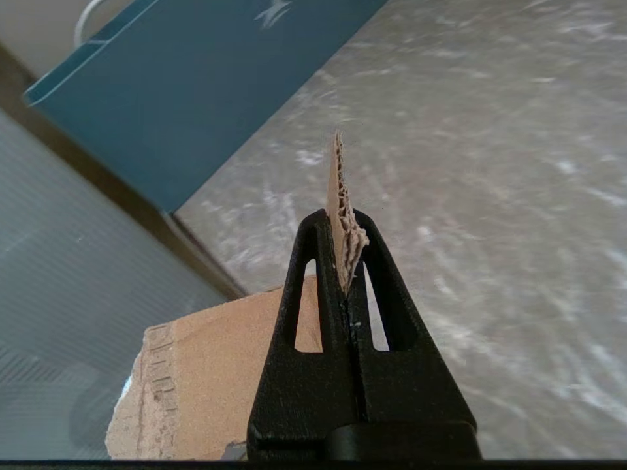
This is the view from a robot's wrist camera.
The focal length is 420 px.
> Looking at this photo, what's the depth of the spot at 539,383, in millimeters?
The camera is 216 mm from the spot at 539,383.
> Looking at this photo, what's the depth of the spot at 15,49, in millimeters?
The camera is 469 mm from the spot at 15,49.
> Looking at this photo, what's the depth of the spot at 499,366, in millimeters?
The camera is 229 mm from the spot at 499,366.
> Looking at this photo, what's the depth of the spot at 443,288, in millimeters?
The camera is 274 mm from the spot at 443,288.
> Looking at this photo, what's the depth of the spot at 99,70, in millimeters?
The camera is 393 mm from the spot at 99,70.
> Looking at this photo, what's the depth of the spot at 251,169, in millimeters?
The camera is 469 mm from the spot at 251,169.
